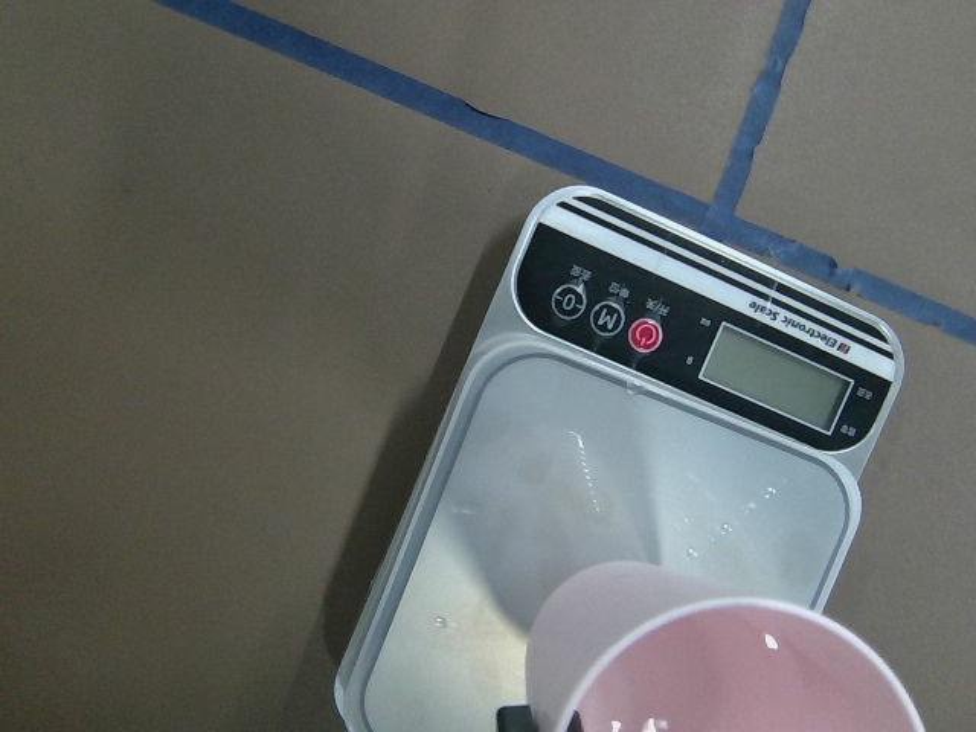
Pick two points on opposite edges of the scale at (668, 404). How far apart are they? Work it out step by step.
True span ≈ 14.7 cm
Edge pixels: (435, 443), (823, 606)
Span in pixels = √((823 − 435)² + (606 − 443)²) = 421 px
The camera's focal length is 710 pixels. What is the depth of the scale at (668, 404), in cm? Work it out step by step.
Distance from the camera = focal length × true span / span in pixels = 710 × 14.7 / 421 = 24.8 cm
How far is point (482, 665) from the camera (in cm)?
23.6
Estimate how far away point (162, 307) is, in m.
0.25
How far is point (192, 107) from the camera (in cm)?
24.1
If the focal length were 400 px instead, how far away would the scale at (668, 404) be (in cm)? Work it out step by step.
Distance from the camera = focal length × true span / span in pixels = 400 × 14.7 / 421 = 14.0 cm
